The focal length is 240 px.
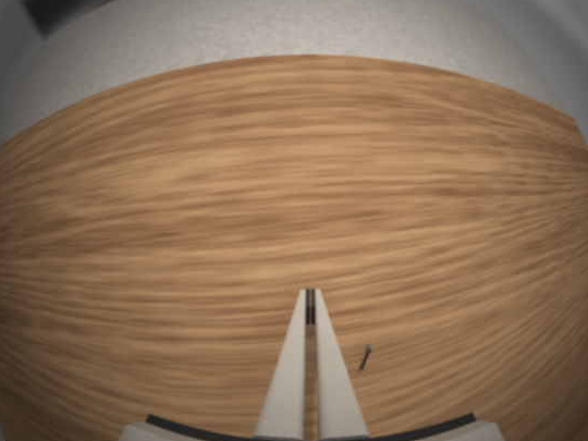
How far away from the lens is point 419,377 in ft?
0.502

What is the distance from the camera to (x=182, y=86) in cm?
22.6

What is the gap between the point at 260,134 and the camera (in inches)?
8.21

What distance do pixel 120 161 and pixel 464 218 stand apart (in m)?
0.341

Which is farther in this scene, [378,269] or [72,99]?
[72,99]

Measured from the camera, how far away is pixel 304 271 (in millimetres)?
177

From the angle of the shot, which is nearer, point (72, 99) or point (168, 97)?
point (168, 97)

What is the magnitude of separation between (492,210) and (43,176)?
533 mm

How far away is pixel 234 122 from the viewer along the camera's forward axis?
212 millimetres

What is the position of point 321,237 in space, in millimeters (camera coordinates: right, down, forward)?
(21, 13, 184)

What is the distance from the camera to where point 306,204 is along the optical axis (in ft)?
0.628

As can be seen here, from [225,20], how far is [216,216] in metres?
2.430

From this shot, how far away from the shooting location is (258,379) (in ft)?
0.502

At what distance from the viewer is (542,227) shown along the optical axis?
0.636 ft

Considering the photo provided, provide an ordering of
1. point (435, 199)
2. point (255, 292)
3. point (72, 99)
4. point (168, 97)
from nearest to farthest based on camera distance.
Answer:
point (255, 292) → point (435, 199) → point (168, 97) → point (72, 99)

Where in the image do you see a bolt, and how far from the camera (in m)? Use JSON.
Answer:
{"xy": [366, 356], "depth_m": 0.156}

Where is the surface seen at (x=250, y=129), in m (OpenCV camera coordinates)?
(-0.040, -0.083, 0.210)

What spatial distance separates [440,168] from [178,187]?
0.245 meters
